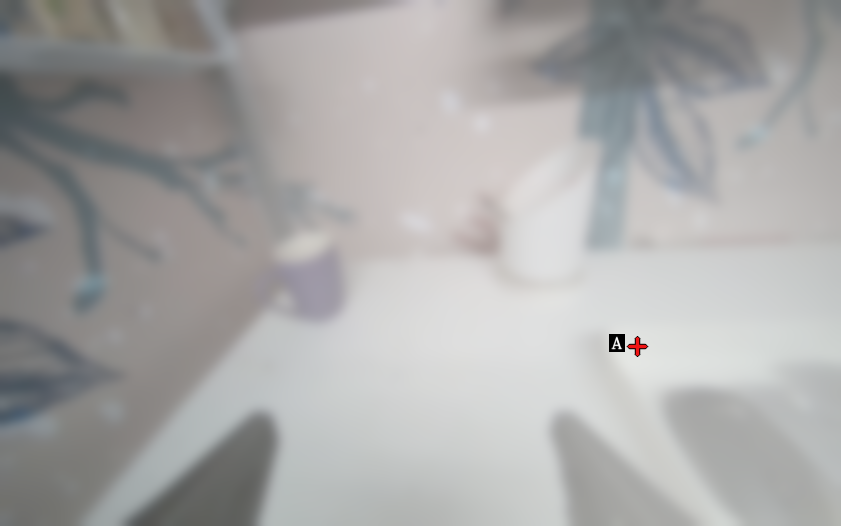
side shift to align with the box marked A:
22.2 cm to the right
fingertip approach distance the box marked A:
16.3 cm
